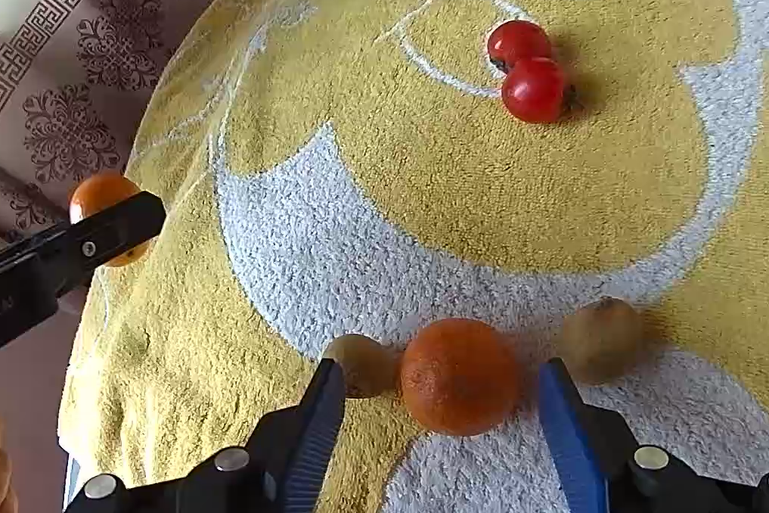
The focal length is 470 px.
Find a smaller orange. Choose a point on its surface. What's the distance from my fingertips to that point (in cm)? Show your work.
Where the fingertips would meet: pixel (440, 381), depth ≈ 12.9 cm
Smaller orange: pixel (457, 367), depth ≈ 13.6 cm
Ahead = object depth − fingertip depth = 13.6 − 12.9 = 0.7 cm
Right of the fingertips ≈ 0.5 cm
Down from the fingertips ≈ -0.2 cm
Distance = √(ahead² + right² + down²) = √(0.7² + 0.5² + (-0.2)²) = 0.9 cm
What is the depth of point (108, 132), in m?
0.45
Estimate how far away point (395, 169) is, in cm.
22.0
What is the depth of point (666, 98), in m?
0.17
